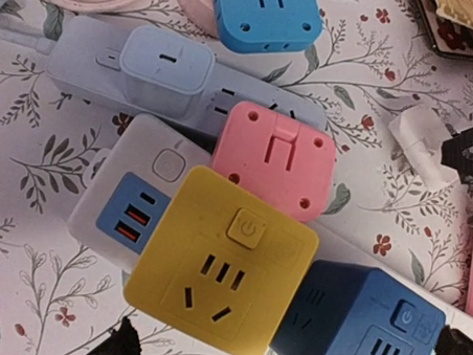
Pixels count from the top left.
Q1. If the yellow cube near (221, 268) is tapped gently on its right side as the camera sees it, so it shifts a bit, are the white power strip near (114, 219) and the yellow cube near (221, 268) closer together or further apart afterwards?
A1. Closer together.

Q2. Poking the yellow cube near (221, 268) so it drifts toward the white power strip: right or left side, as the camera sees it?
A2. Right.

